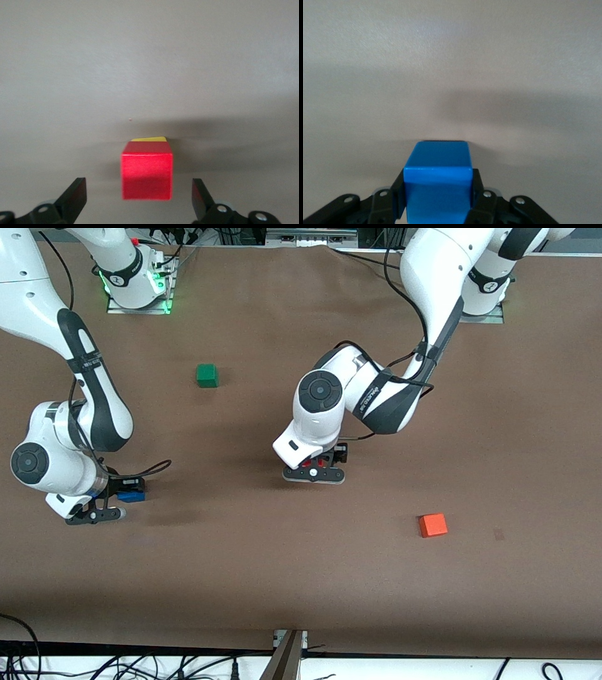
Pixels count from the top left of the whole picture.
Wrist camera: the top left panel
<question>I'd like to know the distance between the spot at 221,83 and the spot at 67,13. Measure in millimeters. Answer in JSON.</question>
<answer>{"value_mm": 244}</answer>
<question>What distance separates the yellow cube located at 148,139 from the camera, in millimeters? Answer in JSON.</question>
<answer>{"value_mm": 269}</answer>
<question>Which object lies further away from the lens, the red block located at 146,174 or the spot at 67,13? Answer in JSON.</question>
<answer>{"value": "spot at 67,13"}</answer>
<question>need distance the red block located at 146,174 to the spot at 89,65
Measure in millimeters. Answer in JSON.</question>
<answer>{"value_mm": 177}</answer>
<question>Find the distance between the spot at 148,48 and the camera. Measure in millimeters. Answer in JSON.</question>
<answer>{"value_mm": 262}</answer>
<question>What is the distance between the camera and the spot at 89,65, in millimeters? Answer in JSON.</question>
<answer>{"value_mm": 263}</answer>
